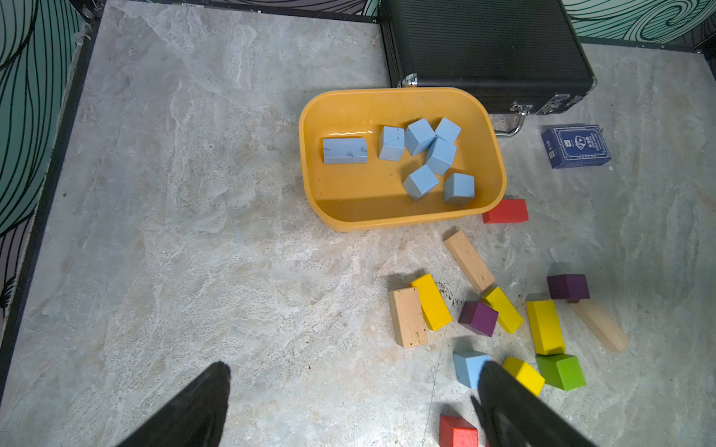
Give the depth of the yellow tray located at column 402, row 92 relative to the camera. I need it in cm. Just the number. 32.0
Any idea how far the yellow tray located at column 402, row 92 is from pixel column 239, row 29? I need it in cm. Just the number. 28.5
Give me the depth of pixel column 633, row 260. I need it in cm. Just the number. 37.7
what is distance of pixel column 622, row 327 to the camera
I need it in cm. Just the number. 34.8
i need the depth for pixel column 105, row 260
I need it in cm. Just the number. 28.9
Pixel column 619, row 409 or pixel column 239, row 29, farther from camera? pixel column 239, row 29
